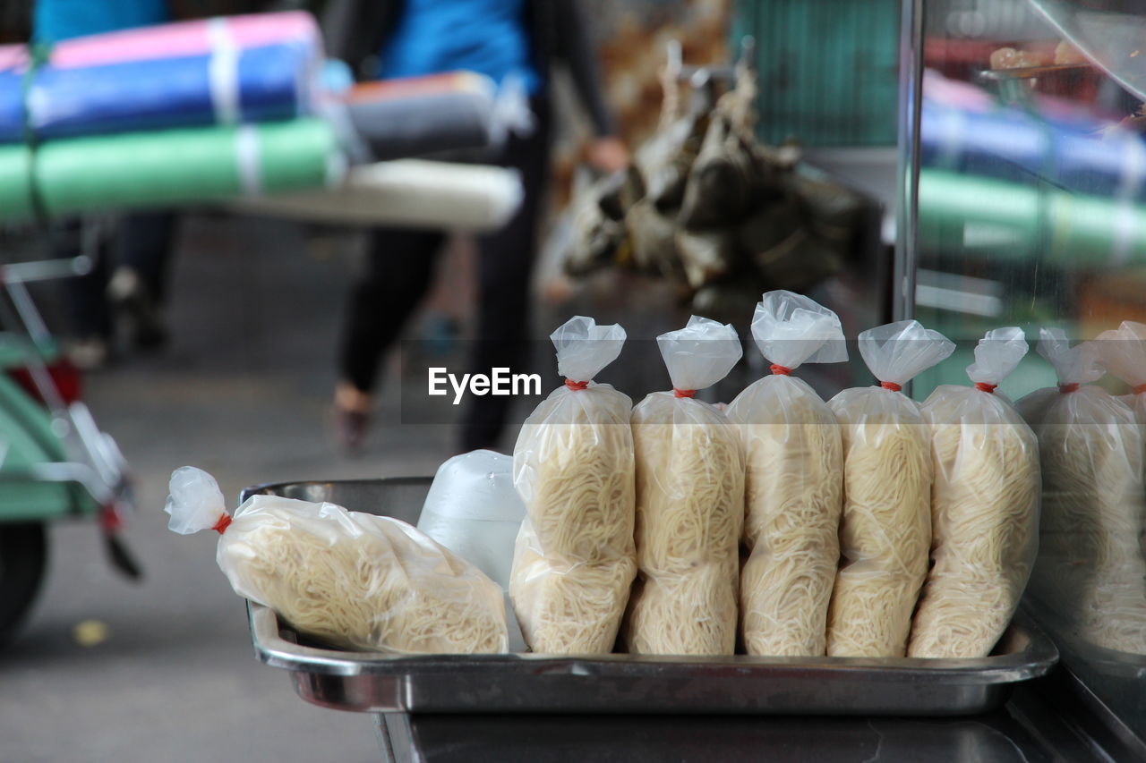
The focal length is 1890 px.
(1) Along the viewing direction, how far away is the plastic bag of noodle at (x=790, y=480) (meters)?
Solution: Its depth is about 1.060 meters.
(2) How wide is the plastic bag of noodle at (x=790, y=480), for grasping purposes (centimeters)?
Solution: Best guess: 5.4 centimeters.
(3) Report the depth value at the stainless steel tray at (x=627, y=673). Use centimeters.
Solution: That's 101.3 centimeters.
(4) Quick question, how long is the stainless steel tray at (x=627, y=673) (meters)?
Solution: 0.423 meters.
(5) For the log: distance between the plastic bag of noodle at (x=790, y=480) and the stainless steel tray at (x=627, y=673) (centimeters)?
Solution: Around 14.4 centimeters.
